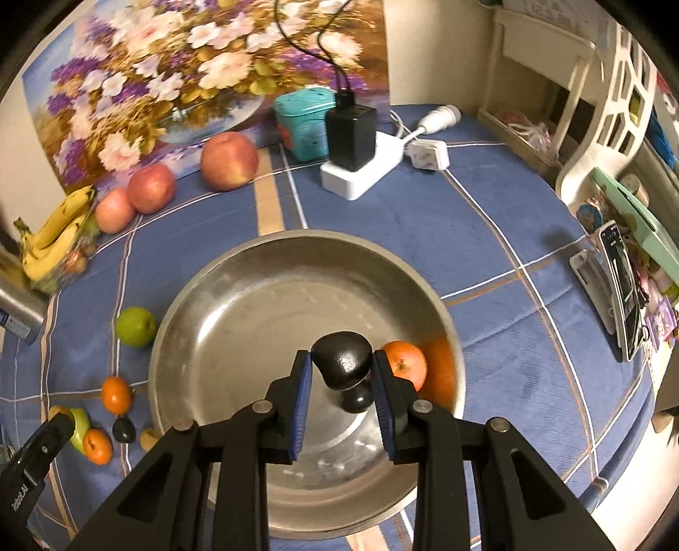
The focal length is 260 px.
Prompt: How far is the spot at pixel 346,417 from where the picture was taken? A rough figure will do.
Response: 17 cm

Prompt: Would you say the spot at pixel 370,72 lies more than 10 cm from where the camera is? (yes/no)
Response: yes

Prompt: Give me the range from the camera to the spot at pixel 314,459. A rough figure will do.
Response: 16 cm

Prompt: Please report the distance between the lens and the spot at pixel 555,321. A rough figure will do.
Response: 19 cm

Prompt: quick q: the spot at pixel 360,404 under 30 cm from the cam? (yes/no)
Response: yes

